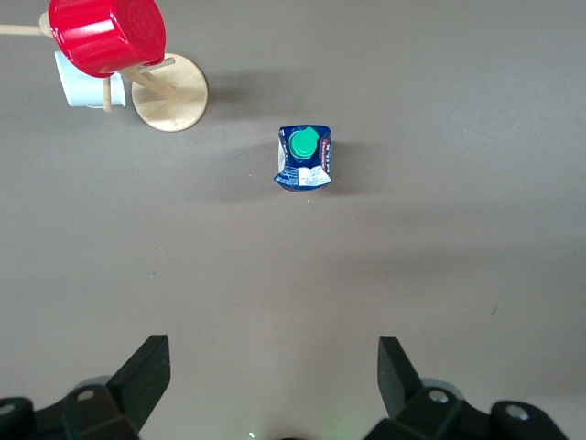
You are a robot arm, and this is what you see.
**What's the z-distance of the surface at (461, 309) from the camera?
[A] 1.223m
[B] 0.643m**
B

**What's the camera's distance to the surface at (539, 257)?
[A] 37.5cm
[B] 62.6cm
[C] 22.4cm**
B

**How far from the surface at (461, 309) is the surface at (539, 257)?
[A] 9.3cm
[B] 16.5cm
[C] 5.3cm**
B

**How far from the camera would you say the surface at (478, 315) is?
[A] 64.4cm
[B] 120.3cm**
A

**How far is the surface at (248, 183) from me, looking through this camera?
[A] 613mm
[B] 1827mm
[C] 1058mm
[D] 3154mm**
A

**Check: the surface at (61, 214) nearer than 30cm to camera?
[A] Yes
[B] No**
B

